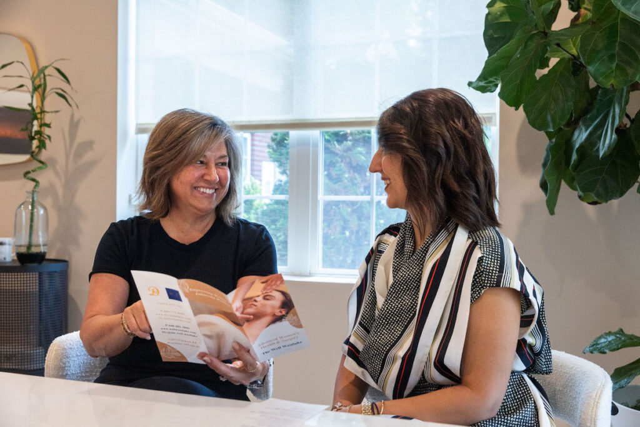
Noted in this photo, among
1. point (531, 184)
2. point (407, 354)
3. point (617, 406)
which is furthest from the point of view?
point (531, 184)

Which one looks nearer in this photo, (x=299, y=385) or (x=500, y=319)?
(x=500, y=319)

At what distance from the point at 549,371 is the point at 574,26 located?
95 centimetres

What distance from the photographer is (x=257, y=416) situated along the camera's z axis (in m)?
1.09

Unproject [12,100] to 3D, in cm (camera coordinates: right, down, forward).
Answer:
(-182, -67, 355)

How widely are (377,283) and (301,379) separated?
62.8 inches

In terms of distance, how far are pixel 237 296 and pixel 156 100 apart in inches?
90.8

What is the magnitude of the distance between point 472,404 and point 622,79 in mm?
911

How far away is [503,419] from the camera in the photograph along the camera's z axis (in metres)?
1.27

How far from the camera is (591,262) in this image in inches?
96.8

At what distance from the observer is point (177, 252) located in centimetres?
185

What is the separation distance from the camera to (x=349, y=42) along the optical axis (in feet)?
9.53

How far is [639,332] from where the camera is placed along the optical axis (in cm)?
239

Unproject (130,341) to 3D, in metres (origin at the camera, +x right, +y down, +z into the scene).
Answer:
(-0.51, 0.35, 1.62)

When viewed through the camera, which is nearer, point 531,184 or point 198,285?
point 198,285

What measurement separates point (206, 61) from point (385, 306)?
85.8 inches

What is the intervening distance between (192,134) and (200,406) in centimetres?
94

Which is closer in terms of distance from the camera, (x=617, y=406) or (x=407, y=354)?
(x=407, y=354)

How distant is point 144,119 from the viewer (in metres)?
3.33

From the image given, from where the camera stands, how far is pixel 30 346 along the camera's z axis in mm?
3074

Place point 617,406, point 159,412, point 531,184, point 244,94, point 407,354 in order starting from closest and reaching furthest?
1. point 159,412
2. point 407,354
3. point 617,406
4. point 531,184
5. point 244,94

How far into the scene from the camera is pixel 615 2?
1367 mm

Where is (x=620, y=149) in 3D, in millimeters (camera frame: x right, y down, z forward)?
(967, -205, 1926)
